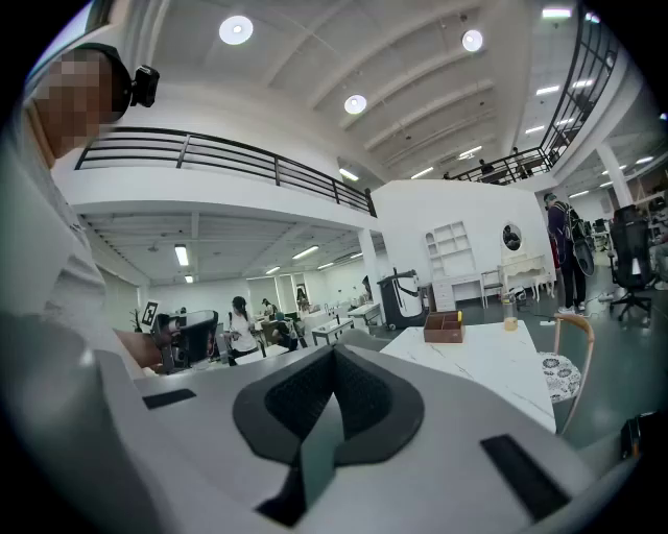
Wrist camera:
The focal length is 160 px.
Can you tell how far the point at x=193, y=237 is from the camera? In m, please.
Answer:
2.02 m
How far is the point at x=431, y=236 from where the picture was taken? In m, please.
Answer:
3.31 m
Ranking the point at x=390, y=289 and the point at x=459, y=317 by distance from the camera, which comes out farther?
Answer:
the point at x=390, y=289
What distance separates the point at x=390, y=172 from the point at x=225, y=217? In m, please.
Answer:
7.33 m
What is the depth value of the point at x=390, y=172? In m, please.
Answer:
6.67 m
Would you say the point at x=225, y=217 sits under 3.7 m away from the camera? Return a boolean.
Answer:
true
